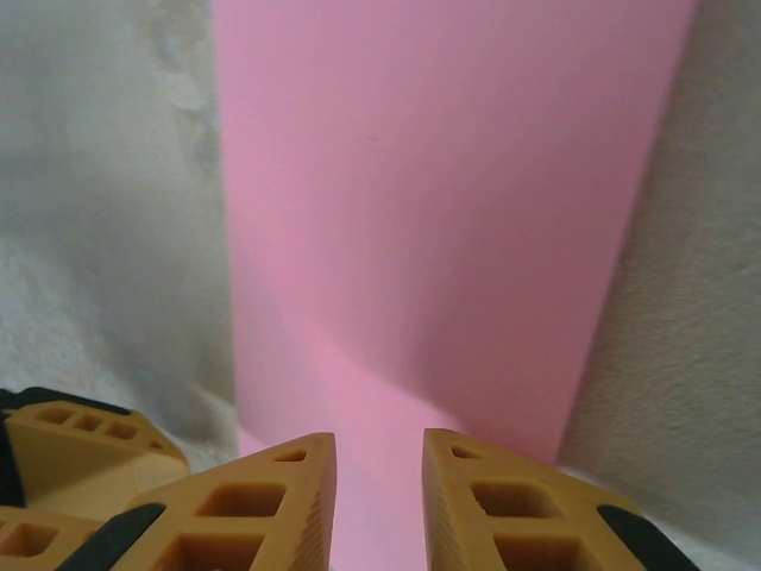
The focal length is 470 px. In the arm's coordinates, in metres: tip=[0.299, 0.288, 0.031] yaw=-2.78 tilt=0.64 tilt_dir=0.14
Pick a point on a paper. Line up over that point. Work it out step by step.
Paper: pixel (452, 214)
Where the gripper would land: (434, 403)
Error right in the image ≈ 0.003 m
Error up in the image ≈ 0.046 m
Image right, in the arm's axes = (cos(yaw), sin(yaw)) = (cos(-2.78), sin(-2.78)) = (-0.935, -0.354)
Image up, in the arm's axes = (-sin(yaw), cos(yaw)) = (0.354, -0.935)
Move = error right * image right + error up * image up = 0.003 * (-0.935, -0.354) + 0.046 * (0.354, -0.935) = (0.013, -0.044) m
Goal = tip + move = (0.299, 0.288) + (0.013, -0.044) = (0.312, 0.244) m
Length of the move = sqrt(0.013^2 + (-0.044)^2) = 0.046 m
Lined up to begin with (within 0.02 m)? 0.046 >= 0.02, so no
